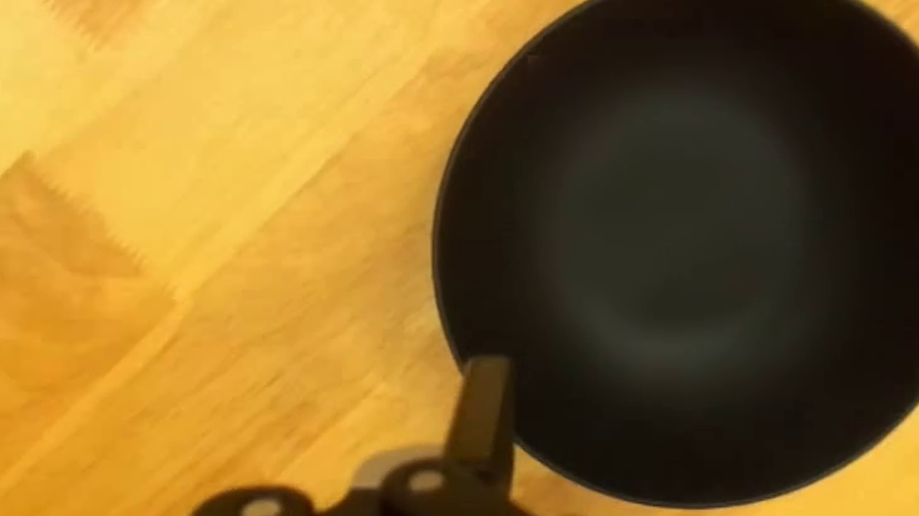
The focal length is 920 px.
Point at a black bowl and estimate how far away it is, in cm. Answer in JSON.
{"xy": [708, 231], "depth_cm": 36.1}
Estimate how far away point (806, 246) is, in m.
0.36
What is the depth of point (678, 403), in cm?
36.5
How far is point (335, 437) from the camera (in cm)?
37.9
